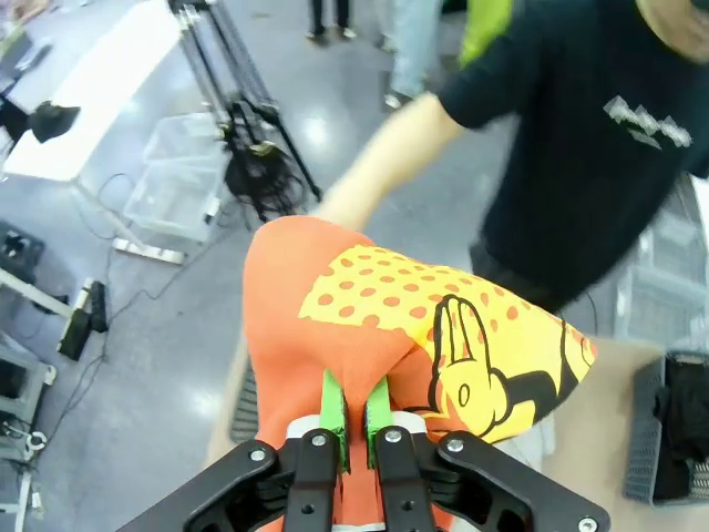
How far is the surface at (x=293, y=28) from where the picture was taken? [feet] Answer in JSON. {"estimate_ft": 8.9}
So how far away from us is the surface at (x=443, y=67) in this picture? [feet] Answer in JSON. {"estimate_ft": 7.6}
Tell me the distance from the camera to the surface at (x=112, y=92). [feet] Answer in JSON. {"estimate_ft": 4.1}
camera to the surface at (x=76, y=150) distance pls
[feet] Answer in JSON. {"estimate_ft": 3.8}
